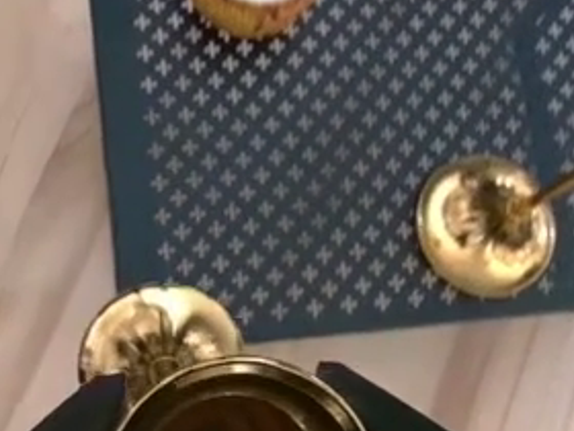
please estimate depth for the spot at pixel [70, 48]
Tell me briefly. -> 450 mm or so.
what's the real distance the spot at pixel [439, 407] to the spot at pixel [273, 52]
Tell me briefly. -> My estimate is 260 mm.
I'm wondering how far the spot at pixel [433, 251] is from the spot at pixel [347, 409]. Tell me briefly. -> The distance is about 244 mm.
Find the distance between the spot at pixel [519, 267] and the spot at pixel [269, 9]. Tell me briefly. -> Somewhere around 162 mm.
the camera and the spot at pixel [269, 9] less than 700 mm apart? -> Yes.
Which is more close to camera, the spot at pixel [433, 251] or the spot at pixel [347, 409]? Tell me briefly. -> The spot at pixel [347, 409] is closer.
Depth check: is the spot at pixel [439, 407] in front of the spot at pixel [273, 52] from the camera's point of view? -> No.
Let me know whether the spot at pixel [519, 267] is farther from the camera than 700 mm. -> No.
